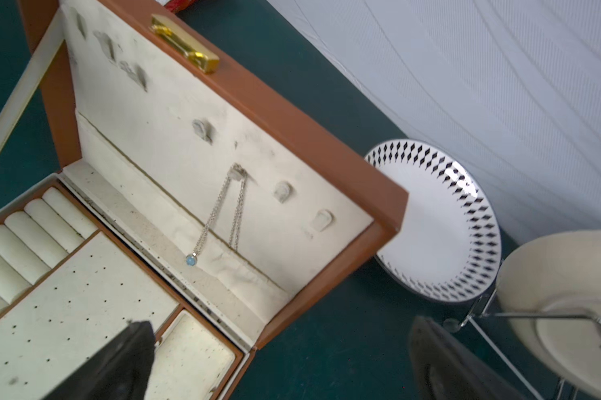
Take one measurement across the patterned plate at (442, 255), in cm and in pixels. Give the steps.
True size ≈ 20.5 cm
Opposite edges: (427, 144), (444, 301)
Size in the image = √((444 − 427)² + (301 − 144)²) = 158 px
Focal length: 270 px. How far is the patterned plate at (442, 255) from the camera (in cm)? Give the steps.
Distance from the camera = focal length × true size / size in the image = 270 × 20.5 / 158 = 35.0 cm
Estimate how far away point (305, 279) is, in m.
0.182
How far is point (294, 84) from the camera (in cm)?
46.8
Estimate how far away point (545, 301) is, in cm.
26.6
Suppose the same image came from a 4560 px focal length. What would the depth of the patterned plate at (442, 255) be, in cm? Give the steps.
Distance from the camera = focal length × true size / size in the image = 4560 × 20.5 / 158 = 591.6 cm
